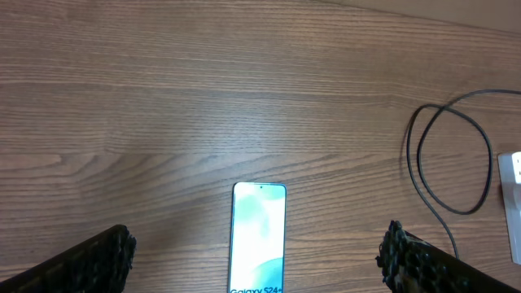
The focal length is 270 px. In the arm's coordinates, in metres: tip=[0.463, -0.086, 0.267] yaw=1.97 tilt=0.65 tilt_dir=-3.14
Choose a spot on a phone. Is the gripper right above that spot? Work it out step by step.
Phone: pixel (259, 198)
Spot straight below the gripper: (203, 197)
Error right in the picture ≈ 0.075 m
Error up in the picture ≈ 0.000 m
Picture right, in the arm's axes = (cos(yaw), sin(yaw)) = (cos(1.97), sin(1.97)) = (-0.389, 0.921)
Picture up, in the arm's axes = (-sin(yaw), cos(yaw)) = (-0.921, -0.389)
Move = error right × picture right + error up × picture up = 0.075 × (-0.389, 0.921) + 0.000 × (-0.921, -0.389) = (-0.029, 0.069) m
Target = tip + move = (0.463, -0.086) + (-0.029, 0.069) = (0.434, -0.017) m
Distance to move = √((-0.029)² + 0.069²) = 0.075 m
Lined up (within 0.02 m)? 0.075 ≥ 0.02, so no
